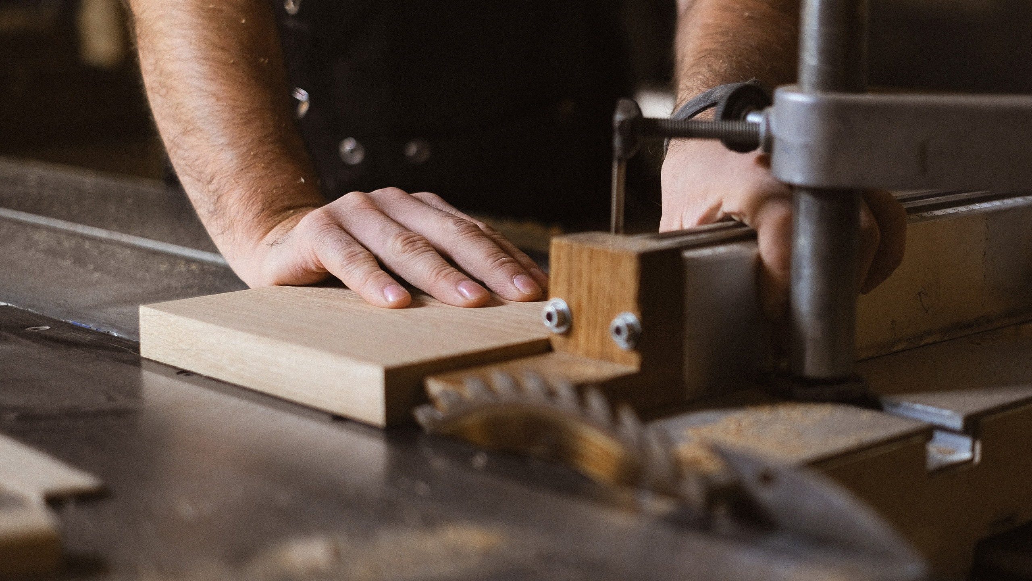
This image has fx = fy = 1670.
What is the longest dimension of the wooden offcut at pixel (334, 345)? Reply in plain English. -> I'd guess 9.1 inches.
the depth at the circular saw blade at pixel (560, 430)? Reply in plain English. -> I'd say 31.0 inches.
